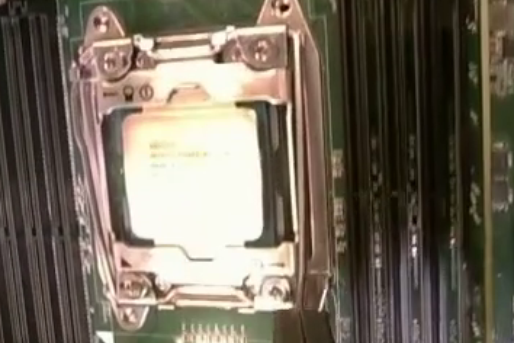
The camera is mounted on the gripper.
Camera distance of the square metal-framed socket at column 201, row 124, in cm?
about 16.4cm
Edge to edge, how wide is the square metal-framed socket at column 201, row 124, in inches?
about 3.0in
